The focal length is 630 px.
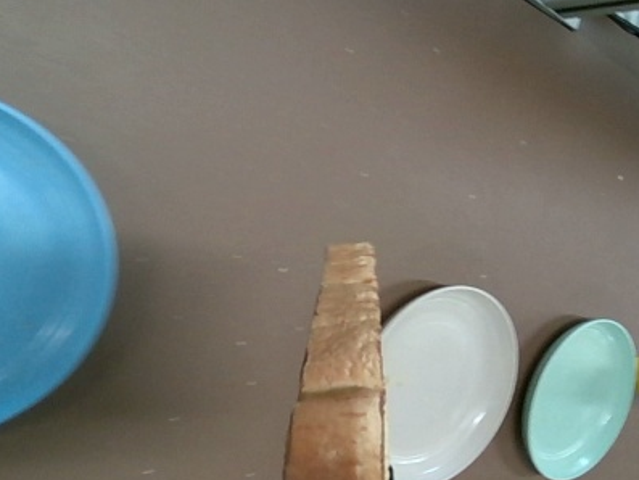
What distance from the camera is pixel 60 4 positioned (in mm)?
380

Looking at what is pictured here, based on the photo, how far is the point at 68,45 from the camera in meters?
0.39

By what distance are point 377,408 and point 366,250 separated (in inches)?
3.45

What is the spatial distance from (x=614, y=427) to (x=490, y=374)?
0.27 meters

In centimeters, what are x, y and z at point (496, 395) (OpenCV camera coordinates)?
(18.0, 15.8, 61.1)

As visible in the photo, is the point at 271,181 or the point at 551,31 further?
the point at 551,31

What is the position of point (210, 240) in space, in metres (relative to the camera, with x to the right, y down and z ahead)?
(-0.076, 0.001, 0.451)

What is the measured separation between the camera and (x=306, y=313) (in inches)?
19.79

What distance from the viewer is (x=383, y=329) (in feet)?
1.73

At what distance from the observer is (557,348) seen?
0.65 meters

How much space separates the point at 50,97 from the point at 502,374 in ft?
1.52

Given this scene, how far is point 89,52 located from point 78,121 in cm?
4.2

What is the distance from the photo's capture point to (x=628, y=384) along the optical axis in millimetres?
736

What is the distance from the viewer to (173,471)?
46.6cm

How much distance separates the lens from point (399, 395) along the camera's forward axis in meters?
0.55

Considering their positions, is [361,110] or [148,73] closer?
[148,73]

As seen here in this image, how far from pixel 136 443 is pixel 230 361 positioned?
8.6 cm

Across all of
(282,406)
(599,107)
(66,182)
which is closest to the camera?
(66,182)

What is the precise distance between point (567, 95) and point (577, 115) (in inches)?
1.03

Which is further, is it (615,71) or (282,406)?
(615,71)

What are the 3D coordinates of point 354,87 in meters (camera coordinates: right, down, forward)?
(0.029, -0.118, 0.490)

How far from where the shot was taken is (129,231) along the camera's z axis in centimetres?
42.1

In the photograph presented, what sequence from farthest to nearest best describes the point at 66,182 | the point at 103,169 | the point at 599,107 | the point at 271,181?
the point at 599,107
the point at 271,181
the point at 103,169
the point at 66,182
